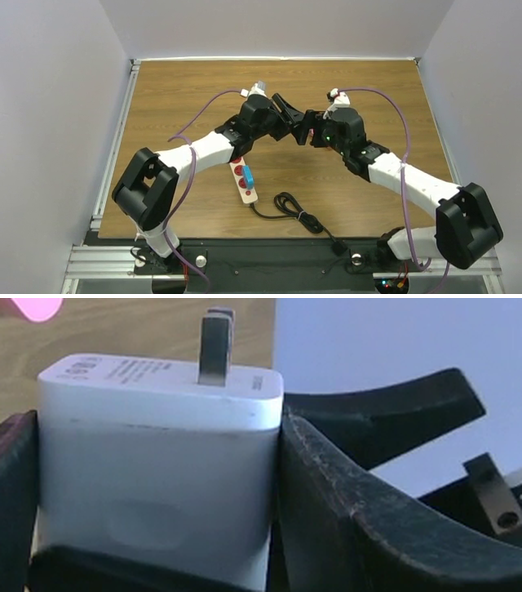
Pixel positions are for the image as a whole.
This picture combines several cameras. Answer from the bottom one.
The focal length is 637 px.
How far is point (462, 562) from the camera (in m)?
0.066
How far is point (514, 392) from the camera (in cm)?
59.7
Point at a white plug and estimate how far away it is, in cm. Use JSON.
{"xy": [148, 480], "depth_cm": 13.4}
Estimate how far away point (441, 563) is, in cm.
6.5
